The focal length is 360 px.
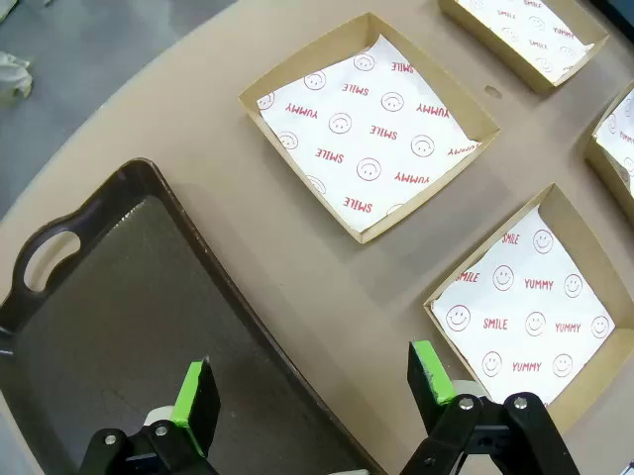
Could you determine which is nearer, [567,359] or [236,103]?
[567,359]

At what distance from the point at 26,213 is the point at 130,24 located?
1.332m

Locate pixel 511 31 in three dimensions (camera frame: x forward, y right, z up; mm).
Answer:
(261, 184, 199)

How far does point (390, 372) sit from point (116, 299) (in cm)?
21.9

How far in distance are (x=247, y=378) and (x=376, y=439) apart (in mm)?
102

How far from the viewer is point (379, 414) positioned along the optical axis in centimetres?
22.7

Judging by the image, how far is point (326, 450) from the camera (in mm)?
223

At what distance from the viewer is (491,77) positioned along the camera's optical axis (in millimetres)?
258

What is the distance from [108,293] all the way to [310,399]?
0.182 m

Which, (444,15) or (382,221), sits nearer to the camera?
(382,221)

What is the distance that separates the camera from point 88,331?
257 millimetres

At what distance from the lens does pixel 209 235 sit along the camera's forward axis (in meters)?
0.261

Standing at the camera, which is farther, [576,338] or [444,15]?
[444,15]

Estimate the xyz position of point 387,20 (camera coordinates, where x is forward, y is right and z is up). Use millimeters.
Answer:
(278, 65, 201)

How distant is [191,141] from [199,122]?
0.059ft

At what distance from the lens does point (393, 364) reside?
232mm

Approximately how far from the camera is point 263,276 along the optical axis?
0.252 metres

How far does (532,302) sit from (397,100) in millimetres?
184

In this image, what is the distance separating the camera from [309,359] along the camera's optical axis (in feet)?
0.783

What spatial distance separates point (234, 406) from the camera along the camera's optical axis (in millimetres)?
235

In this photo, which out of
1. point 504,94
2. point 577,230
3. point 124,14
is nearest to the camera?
point 577,230

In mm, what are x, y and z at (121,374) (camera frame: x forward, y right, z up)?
(247, -157, -107)

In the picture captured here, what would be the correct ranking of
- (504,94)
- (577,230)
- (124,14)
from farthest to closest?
1. (124,14)
2. (504,94)
3. (577,230)
